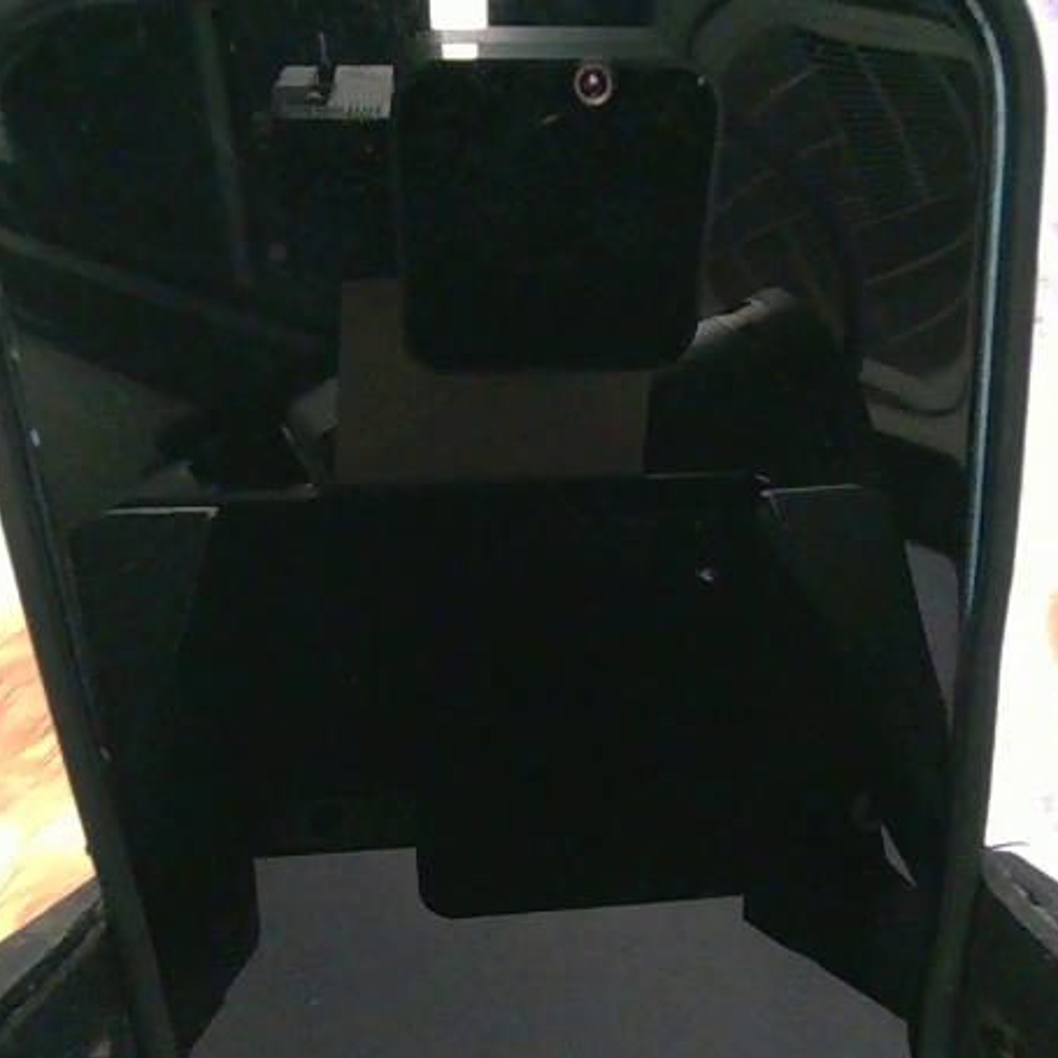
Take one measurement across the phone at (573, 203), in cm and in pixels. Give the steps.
True size ~ 2.2 cm
Opposite edges: (398, 203), (708, 203)
Apparent size = 708 - 398 = 310 px
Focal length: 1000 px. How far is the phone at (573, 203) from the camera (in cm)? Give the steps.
Distance = focal length * true size / apparent size = 1000 * 2.2 / 310 = 7.1 cm
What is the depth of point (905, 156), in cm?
6.8
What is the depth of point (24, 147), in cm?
6.3
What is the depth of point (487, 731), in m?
0.091
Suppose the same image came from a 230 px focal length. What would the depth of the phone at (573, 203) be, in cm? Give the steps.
Distance = focal length * true size / apparent size = 230 * 2.2 / 310 = 1.6 cm
